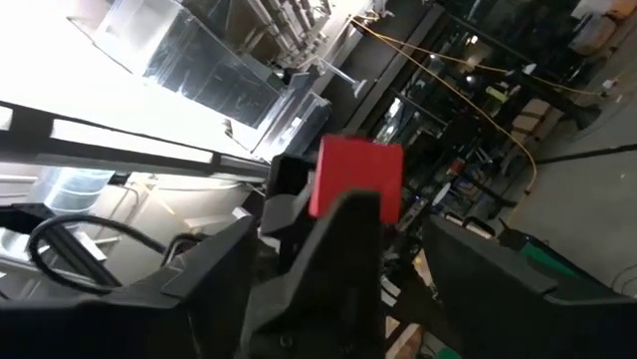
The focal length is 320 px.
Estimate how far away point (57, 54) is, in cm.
142.0
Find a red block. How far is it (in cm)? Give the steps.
Location: (359, 165)
Endpoints: (315, 175), (401, 182)
Apparent size = sqrt((401 - 315)^2 + (182 - 175)^2) = 86 px
Real size ≈ 2.9 cm
Distance from the camera = focal length * real size / apparent size = 320 * 2.9 / 86 = 10.8 cm
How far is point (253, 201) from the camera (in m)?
5.13
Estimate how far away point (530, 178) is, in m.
3.86
